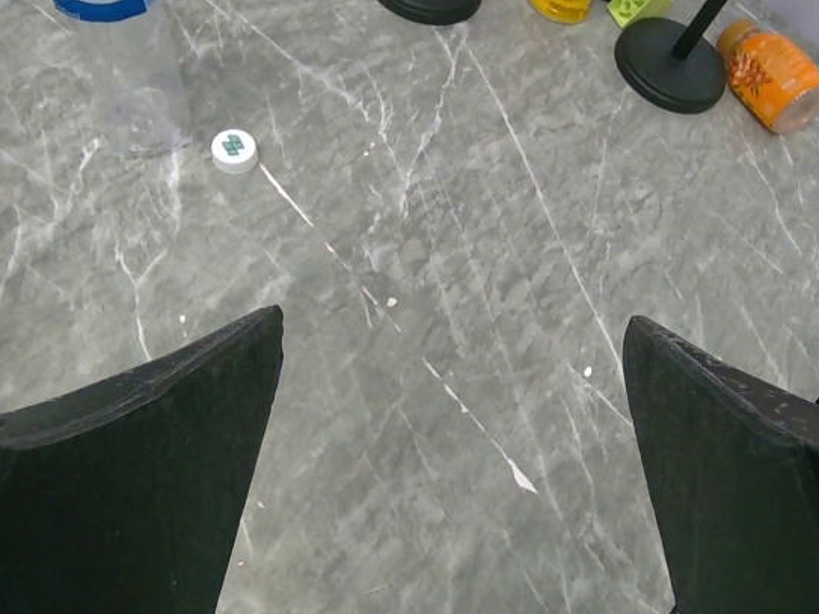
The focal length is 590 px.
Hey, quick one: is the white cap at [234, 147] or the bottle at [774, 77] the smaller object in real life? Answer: the white cap
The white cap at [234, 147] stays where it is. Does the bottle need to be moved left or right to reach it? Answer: left
